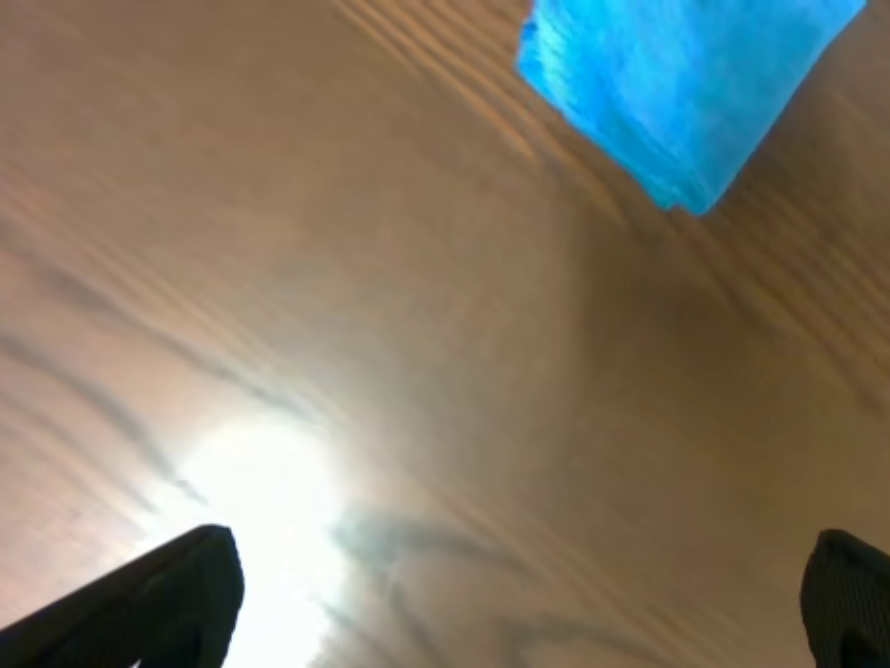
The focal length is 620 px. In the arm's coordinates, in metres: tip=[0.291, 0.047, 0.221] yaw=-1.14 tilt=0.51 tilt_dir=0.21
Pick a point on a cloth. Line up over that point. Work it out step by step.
Cloth: at (670, 74)
Going straight down, the gripper lands at: (459, 421)
Gap right in the image ≈ 0.099 m
Gap up in the image ≈ 0.176 m
Image right, in the arm's axes = (cos(yaw), sin(yaw)) = (cos(-1.14), sin(-1.14)) = (0.418, -0.909)
Image up, in the arm's axes = (-sin(yaw), cos(yaw)) = (0.909, 0.418)
Move = gap right * image right + gap up * image up = 0.099 * (0.418, -0.909) + 0.176 * (0.909, 0.418) = (0.201, -0.016) m
Goal = tip + move = (0.291, 0.047) + (0.201, -0.016) = (0.492, 0.031) m
Distance to move = sqrt(0.201^2 + (-0.016)^2) = 0.202 m
Lined up to begin with (within 0.02 m)? 0.202 >= 0.02, so no
